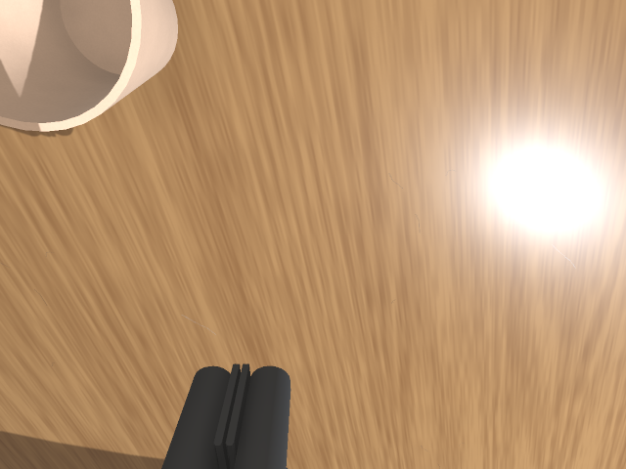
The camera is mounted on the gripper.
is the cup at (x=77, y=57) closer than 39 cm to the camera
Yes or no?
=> yes
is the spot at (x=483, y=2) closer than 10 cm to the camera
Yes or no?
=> no
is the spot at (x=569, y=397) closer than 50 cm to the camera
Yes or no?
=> yes
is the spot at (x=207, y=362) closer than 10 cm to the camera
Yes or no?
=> no
